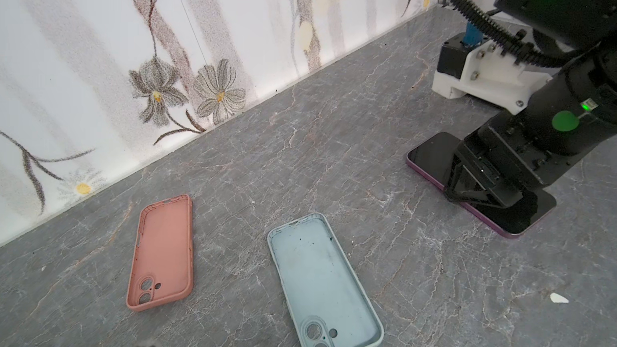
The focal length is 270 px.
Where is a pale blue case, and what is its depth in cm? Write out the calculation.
Position in the image: (327, 301)
Edges: (287, 304), (355, 275)
Span in the image = √((355 - 287)² + (304 - 275)²) = 74 px
Real span ≈ 7.6 cm
Depth = focal length × real span / span in the image = 270 × 7.6 / 74 = 27.7 cm
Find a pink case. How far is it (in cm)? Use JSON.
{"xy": [162, 265], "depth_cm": 33.2}
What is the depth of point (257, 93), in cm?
54.6
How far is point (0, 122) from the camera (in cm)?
37.1
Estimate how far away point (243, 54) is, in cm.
49.2
